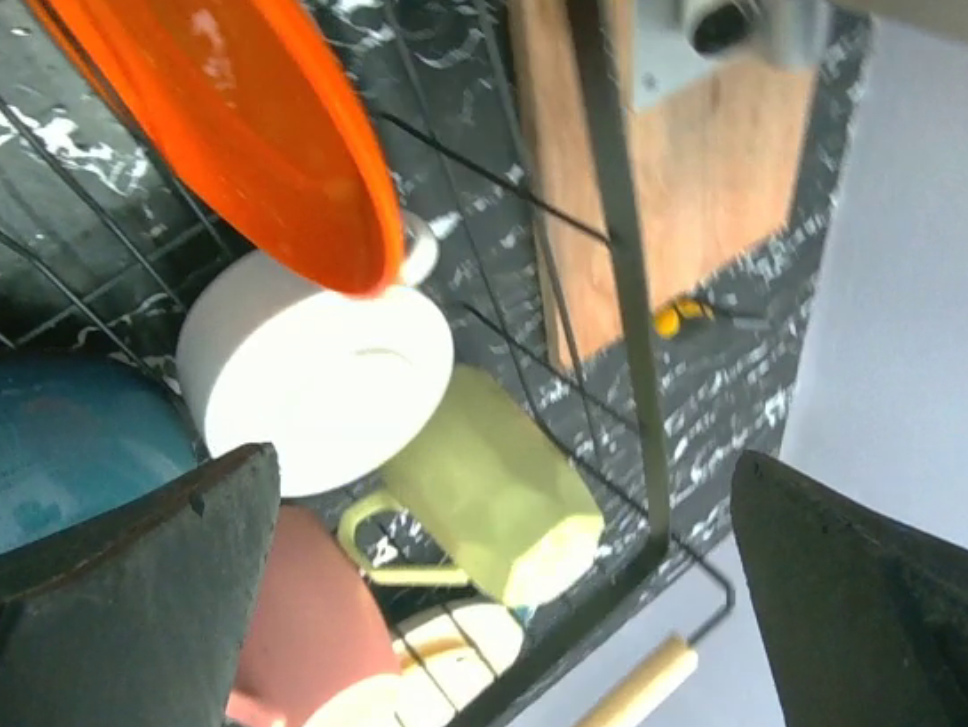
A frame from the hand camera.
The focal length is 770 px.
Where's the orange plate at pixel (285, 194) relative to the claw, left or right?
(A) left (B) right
A
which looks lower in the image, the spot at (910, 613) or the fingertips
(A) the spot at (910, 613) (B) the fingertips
A
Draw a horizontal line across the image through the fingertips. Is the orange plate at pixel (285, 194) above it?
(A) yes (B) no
A
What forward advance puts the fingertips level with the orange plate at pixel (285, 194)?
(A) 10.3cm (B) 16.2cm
A
